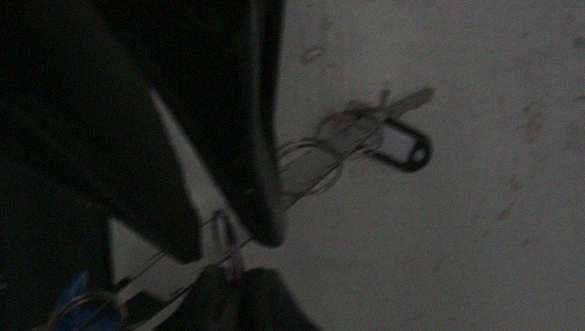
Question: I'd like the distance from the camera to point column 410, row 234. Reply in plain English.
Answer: I'd say 313mm.

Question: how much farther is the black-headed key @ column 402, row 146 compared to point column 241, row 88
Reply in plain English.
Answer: Close to 221mm.

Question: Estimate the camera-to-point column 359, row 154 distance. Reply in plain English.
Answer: Around 308mm.

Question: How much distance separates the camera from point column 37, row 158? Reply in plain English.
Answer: Roughly 97mm.

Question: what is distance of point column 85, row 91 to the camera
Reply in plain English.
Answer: Approximately 101mm.

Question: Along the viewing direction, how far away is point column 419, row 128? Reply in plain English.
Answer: Roughly 310mm from the viewpoint.

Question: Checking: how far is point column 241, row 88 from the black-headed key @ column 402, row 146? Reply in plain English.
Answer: I get 230mm.

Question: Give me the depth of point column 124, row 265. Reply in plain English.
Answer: 298mm or so.

